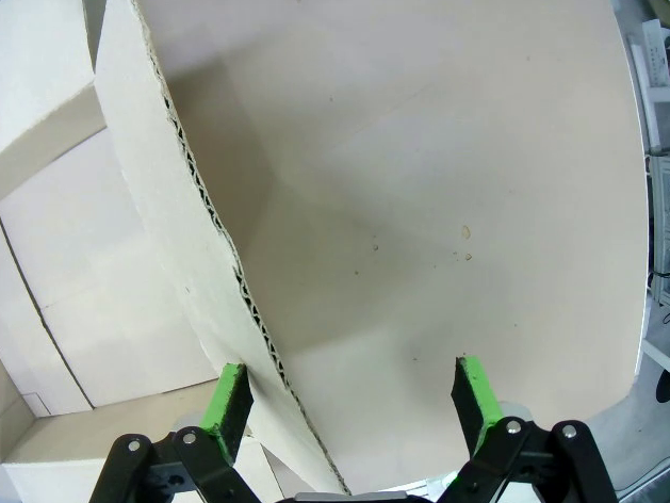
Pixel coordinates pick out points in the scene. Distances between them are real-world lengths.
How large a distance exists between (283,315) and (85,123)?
0.226 meters

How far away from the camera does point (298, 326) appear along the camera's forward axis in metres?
0.326

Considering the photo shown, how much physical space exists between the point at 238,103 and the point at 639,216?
0.395 metres

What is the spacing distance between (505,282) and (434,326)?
75 millimetres

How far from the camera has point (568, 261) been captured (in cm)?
31.7

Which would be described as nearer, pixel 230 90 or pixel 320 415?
pixel 230 90

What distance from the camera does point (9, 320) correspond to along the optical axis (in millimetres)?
318

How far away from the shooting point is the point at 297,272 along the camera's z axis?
0.313 m

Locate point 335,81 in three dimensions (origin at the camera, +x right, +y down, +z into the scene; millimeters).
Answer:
(0, -129, 274)

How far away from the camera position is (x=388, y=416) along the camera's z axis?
0.354 metres

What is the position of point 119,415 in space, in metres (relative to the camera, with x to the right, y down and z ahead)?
(-0.218, 0.164, 0.323)

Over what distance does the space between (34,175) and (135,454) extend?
1.084 ft

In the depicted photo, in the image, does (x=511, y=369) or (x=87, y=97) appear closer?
(x=87, y=97)

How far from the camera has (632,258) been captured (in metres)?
0.318

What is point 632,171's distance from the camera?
11.63 inches

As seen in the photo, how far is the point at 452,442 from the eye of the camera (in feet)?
1.205

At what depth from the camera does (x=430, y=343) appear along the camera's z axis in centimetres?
33.3

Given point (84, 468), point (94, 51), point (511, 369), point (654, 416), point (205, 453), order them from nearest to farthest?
1. point (205, 453)
2. point (94, 51)
3. point (84, 468)
4. point (511, 369)
5. point (654, 416)

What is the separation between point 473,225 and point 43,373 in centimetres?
47.7

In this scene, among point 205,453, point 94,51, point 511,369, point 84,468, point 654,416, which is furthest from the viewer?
point 654,416

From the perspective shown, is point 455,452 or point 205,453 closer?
point 205,453

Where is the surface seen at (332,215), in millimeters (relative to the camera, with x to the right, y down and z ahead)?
(-2, -28, 302)

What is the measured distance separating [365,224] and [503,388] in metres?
0.222
